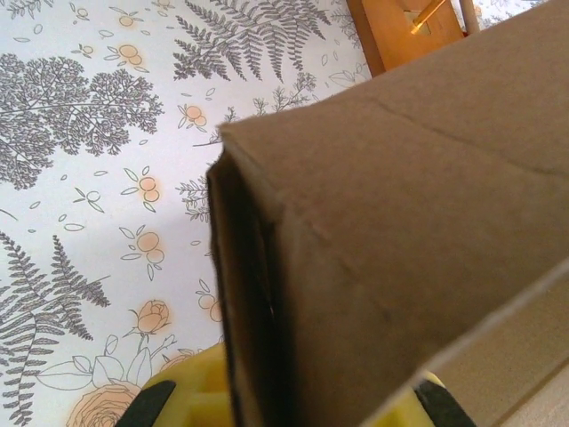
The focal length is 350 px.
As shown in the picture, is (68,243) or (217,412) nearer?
(217,412)

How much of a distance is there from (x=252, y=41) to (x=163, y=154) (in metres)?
0.123

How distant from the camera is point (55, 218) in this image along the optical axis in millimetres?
197

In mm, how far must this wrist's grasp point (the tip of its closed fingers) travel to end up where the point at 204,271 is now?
137

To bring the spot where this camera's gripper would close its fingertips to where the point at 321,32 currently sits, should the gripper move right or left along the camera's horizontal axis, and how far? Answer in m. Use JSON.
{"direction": "right", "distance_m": 0.028}

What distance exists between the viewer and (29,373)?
0.176m

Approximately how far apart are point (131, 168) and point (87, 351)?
0.358ft

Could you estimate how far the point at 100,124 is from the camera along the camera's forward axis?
21.8 cm

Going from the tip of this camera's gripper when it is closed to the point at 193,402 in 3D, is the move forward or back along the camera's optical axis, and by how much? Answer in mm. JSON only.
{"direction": "back", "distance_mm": 36}

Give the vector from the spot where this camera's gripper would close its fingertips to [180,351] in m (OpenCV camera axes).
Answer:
(-0.065, 0.047, 0.110)

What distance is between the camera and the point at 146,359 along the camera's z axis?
19.6 centimetres

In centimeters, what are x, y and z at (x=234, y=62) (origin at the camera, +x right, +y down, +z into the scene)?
(-4.1, -11.6, 26.6)

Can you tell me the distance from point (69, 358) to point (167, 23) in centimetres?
23.0

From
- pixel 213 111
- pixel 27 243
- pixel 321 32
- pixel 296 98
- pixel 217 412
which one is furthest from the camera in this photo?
pixel 321 32

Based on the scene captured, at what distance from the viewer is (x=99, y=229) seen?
0.204m

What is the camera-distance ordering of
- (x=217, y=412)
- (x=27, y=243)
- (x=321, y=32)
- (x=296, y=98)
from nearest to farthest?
(x=217, y=412)
(x=27, y=243)
(x=296, y=98)
(x=321, y=32)

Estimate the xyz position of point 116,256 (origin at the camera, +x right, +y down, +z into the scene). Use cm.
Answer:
(-10.1, 2.5, 20.3)

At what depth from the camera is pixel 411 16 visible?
12.97 inches

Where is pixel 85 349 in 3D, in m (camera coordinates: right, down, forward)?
(-0.110, 0.074, 0.187)

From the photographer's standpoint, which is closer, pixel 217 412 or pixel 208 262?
pixel 217 412

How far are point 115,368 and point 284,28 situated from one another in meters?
0.279

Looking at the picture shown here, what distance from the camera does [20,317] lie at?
18.0 centimetres

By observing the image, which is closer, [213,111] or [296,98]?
[213,111]

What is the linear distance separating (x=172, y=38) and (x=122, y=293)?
182 mm

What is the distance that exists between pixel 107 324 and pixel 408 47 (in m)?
0.327

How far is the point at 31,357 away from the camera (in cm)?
17.7

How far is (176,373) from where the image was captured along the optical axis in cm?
6.7
